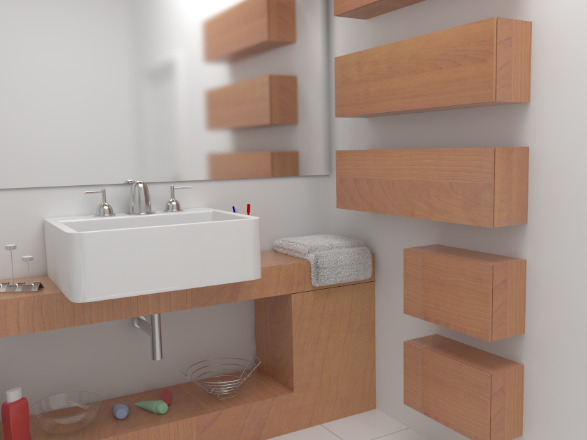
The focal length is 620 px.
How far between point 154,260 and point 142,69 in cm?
88

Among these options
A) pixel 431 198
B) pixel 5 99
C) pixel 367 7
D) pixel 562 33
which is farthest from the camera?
pixel 367 7

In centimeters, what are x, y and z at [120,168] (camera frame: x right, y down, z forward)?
(-68, -20, 247)

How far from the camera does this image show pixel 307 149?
2.88m

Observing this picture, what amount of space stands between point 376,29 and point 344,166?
0.58 meters

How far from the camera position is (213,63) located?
2616 mm

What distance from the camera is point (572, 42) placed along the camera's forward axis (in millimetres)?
1775

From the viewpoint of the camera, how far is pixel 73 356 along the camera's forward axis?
2445mm

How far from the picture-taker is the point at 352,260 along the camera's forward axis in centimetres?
258

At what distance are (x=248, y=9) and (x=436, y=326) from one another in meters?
1.54

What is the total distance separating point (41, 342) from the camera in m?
2.38

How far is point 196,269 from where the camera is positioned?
2083 mm

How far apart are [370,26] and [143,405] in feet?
5.89

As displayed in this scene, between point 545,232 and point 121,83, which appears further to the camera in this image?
point 121,83

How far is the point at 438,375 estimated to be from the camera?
2.14 meters

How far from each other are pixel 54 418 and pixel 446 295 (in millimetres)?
1506

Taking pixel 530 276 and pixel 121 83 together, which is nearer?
pixel 530 276

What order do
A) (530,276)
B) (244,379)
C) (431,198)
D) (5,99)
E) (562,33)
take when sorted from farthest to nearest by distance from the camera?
(244,379), (5,99), (431,198), (530,276), (562,33)

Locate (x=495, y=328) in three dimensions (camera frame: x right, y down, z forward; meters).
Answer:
(0.63, 0.34, 1.93)

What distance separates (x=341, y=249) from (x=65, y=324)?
3.67 ft

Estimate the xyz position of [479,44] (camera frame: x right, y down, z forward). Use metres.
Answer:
(0.57, -0.53, 1.87)

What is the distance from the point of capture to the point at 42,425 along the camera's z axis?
215 cm

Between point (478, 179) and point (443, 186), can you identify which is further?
point (443, 186)
